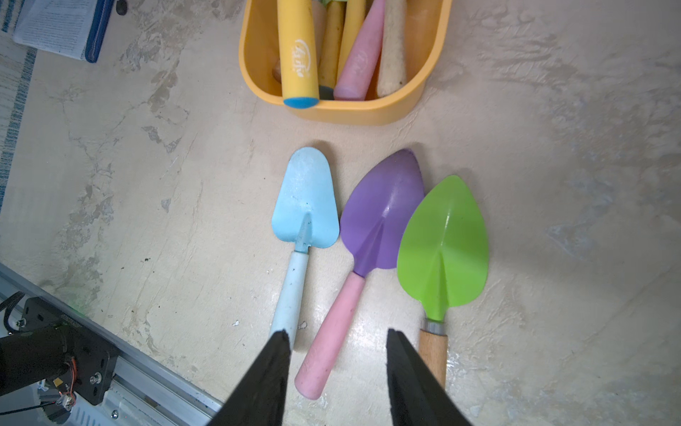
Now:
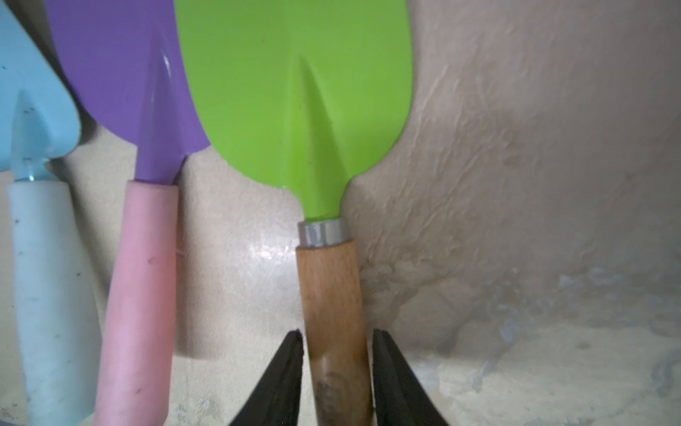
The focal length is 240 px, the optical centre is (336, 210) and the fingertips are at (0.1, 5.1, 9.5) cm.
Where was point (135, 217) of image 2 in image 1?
[352, 289]
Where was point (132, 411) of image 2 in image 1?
[321, 379]
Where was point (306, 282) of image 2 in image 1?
[424, 347]
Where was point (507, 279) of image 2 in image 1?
[514, 382]
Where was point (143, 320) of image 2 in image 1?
[339, 336]
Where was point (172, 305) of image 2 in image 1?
[345, 334]
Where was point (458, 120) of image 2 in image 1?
[501, 301]
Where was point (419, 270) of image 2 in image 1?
[471, 362]
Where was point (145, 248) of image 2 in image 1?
[351, 304]
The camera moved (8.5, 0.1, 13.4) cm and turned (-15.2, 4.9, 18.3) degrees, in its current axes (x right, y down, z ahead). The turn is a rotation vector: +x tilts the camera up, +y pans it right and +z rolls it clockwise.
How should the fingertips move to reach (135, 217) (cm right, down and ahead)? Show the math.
Match in image 1: (352, 289)
Lens distortion: small
Corrected for the turn = (352, 289) rotated by (15.2, -4.9, -18.3) degrees = (344, 218)
Shift in x = 344 − 135 = 209 px
Pixels from centre = 344 − 336 = 8 px
Depth = (focal length × move right − pixels from centre × move ahead) / shift = (240 × 8.5 − 8 × 13.4) / 209 = (2040 − 107.2) / 209 = 1932.8 / 209 = 9.2 cm
Right of the camera = (x − centre x) × depth / focal length = (135 − 336) × 9.2 / 240 = -7.7 cm
Down from the camera = (y − centre y) × depth / focal length = (217 − 210) × 9.2 / 240 = 0.3 cm
Offset = (right, down, depth) − fingertips = (-7.7, 0.3, 9.2) − (0.1, 5.1, 9.5) = (-7.8, -4.8, -0.3) cm
Between the fingers? no
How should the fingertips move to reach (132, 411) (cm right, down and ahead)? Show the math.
Match in image 1: (321, 379)
Lens distortion: small
Corrected for the turn = (321, 379) rotated by (15.2, -4.9, -18.3) degrees = (342, 298)
Shift in x = 342 − 132 = 210 px
Pixels from centre = 342 − 336 = 6 px
Depth = (focal length × move right − pixels from centre × move ahead) / shift = (240 × 8.5 − 6 × 13.4) / 210 = (2040 − 80.4) / 210 = 1959.6 / 210 = 9.3 cm
Right of the camera ≈ -8.0 cm
Down from the camera ≈ 7.3 cm
Offset = (right, down, depth) − fingertips = (-8.0, 7.3, 9.3) − (0.1, 5.1, 9.5) = (-8.1, 2.2, -0.2) cm
Between the fingers? no
